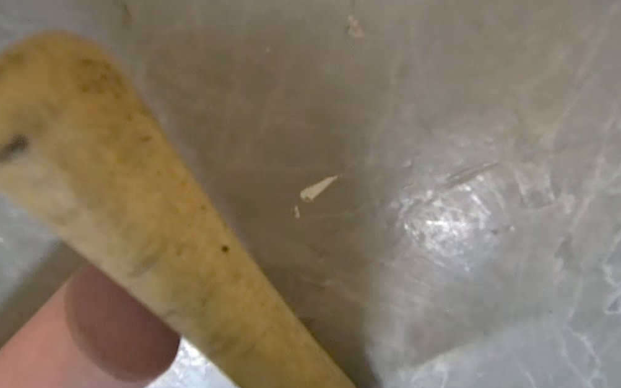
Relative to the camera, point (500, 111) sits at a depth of 3.4 in.
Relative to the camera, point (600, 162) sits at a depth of 3.6 in.
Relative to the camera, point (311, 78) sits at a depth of 3.3 in.
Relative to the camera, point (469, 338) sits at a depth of 4.2 in.
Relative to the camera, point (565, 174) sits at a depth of 3.6 in.
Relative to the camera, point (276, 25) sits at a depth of 3.2 in.
